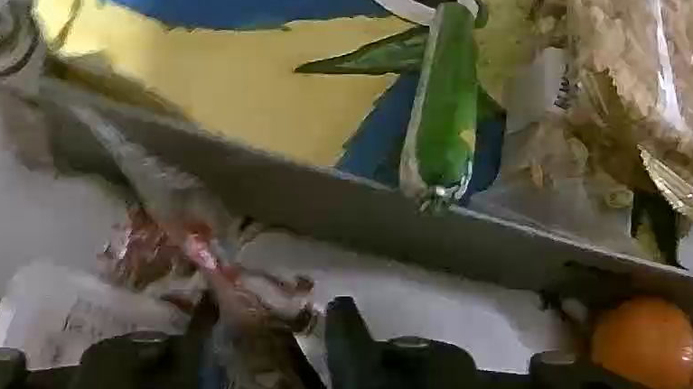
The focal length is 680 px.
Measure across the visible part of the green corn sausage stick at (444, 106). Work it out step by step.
Real size ≈ 1.7 cm
Edges: (415, 101), (476, 112)
Size in the image = √((476 − 415)² + (112 − 101)²) = 62 px
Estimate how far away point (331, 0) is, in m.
0.266
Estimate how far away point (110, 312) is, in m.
0.145
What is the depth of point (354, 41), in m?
0.252
